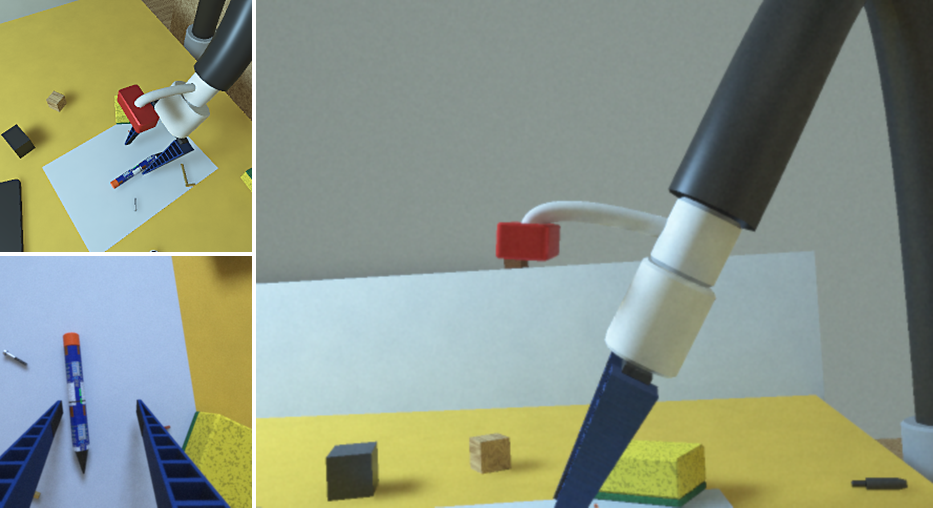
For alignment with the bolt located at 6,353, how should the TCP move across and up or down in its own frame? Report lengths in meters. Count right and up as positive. [-0.089, 0.044]
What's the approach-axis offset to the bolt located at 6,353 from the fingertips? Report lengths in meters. 0.024
